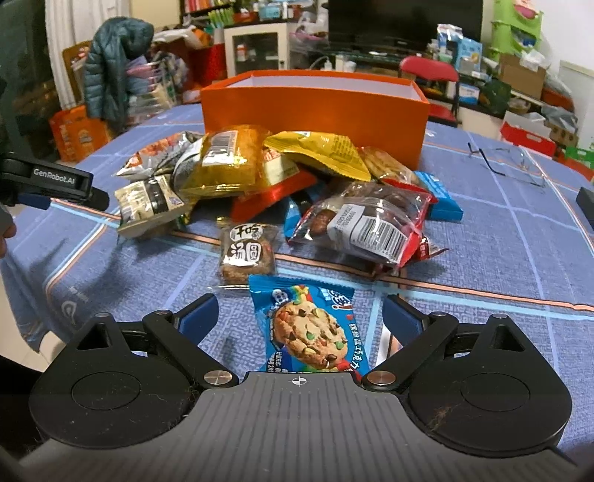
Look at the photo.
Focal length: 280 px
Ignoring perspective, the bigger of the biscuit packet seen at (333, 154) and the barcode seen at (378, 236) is the biscuit packet.
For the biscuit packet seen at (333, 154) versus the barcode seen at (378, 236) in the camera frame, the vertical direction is up.
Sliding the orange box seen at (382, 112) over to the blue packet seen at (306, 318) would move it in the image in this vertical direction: down.
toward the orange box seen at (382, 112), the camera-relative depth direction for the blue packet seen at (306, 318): farther
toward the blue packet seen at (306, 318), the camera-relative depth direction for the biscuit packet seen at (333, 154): closer
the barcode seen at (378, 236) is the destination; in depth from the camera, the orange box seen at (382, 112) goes closer
